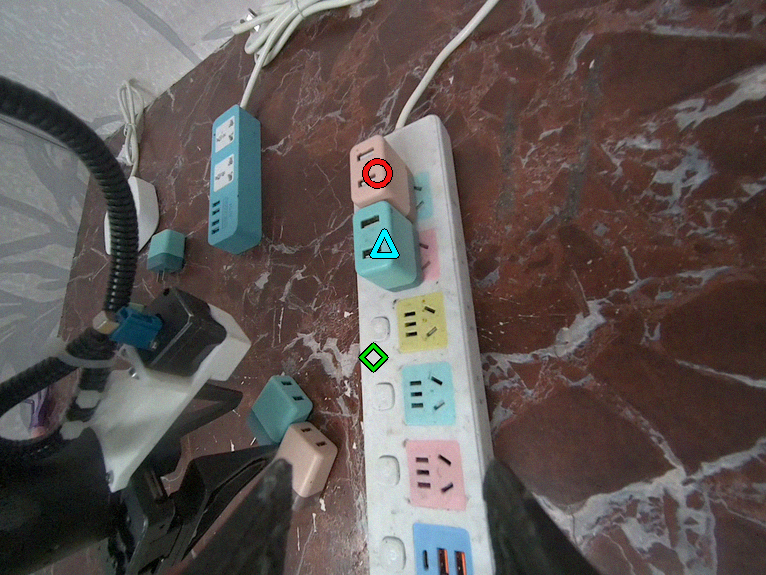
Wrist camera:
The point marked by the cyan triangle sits 11.6 centimetres from the gripper's fingertips.
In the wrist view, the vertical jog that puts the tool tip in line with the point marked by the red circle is 5.8 centimetres up.
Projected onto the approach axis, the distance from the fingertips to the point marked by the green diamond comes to 11.9 centimetres.
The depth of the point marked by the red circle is 19.5 centimetres.
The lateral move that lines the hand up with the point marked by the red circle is 0.1 centimetres left.
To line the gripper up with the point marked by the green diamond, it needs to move 0.5 centimetres left.
